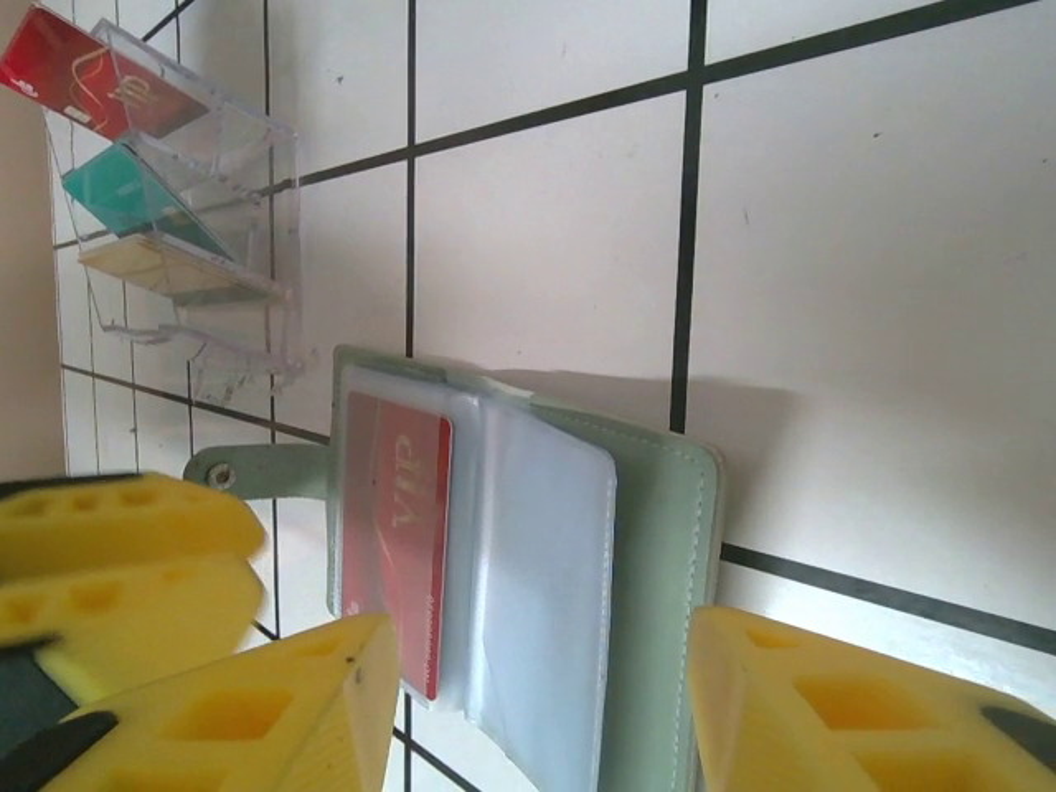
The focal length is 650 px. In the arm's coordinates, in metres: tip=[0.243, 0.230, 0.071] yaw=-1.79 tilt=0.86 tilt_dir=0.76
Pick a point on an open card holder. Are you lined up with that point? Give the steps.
Open card holder: at (660, 546)
Going straight down, the gripper lands at: (742, 558)
Error right in the picture ≈ -0.017 m
Error up in the picture ≈ 0.000 m
Picture right, in the arm's axes = (cos(yaw), sin(yaw)) = (cos(-1.79), sin(-1.79)) = (-0.217, -0.976)
Picture up, in the arm's axes = (-sin(yaw), cos(yaw)) = (0.976, -0.217)
Move = error right · picture right + error up · picture up = -0.017 · (-0.217, -0.976) + 0.000 · (0.976, -0.217) = (0.004, 0.017) m
Goal = tip + move = (0.243, 0.230) + (0.004, 0.017) = (0.247, 0.247) m
Distance to move = √(0.004² + 0.017²) = 0.017 m
Lined up (within 0.02 m)? 0.017 < 0.02, so yes
